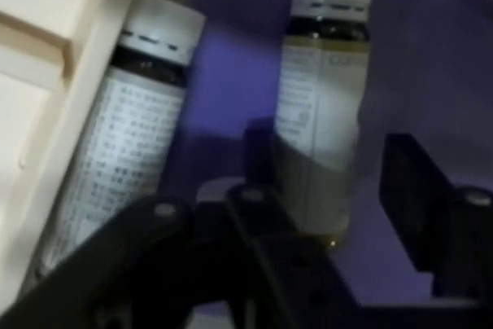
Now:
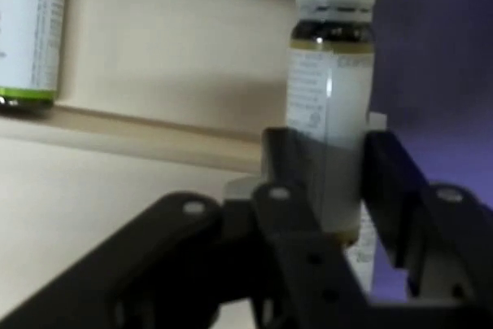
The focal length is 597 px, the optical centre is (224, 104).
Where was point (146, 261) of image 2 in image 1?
on the gripper
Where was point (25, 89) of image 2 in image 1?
out of view
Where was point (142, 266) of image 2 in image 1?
on the gripper
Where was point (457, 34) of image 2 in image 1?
out of view
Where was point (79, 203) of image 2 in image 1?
out of view
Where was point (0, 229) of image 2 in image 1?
out of view
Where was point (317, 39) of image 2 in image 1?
moved
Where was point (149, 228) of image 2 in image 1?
on the gripper
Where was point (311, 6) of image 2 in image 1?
moved
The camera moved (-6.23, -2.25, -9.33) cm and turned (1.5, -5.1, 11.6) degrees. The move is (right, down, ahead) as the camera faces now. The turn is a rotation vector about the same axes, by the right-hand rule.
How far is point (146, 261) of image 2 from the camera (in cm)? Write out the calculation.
Same point in image 1: it moves with the camera, so can't triangulate
Depth ≈ 10.3 cm
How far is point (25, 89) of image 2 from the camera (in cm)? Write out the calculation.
Same point in image 1: out of view, so can't triangulate
Depth ≈ 20.6 cm
